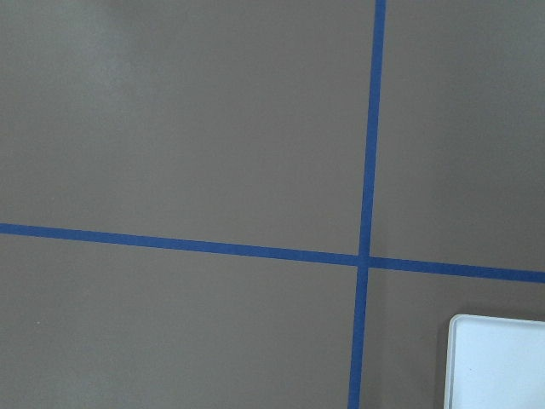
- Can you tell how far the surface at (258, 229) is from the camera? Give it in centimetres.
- approx. 37.5 cm
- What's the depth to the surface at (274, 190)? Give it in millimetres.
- approx. 377 mm
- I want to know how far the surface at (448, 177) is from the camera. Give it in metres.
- approx. 0.365 m
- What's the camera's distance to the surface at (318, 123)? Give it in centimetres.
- approx. 37.9 cm
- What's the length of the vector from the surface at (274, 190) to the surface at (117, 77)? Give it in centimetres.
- approx. 19.6 cm
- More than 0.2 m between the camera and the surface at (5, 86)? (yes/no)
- yes
